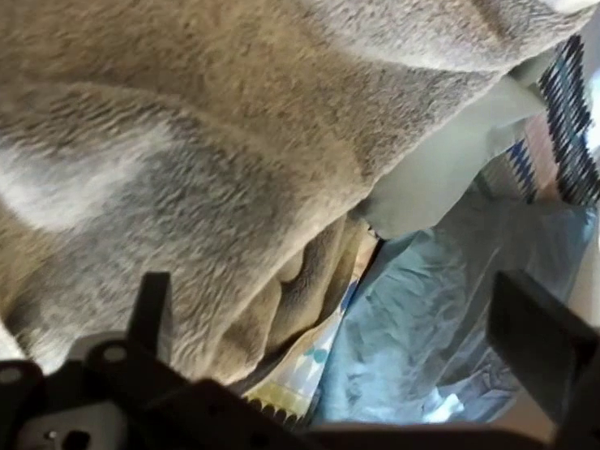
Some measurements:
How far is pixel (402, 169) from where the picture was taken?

approx. 42.7 cm

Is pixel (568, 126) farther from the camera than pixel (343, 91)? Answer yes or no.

yes

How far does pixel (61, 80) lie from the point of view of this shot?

approx. 18.7 cm

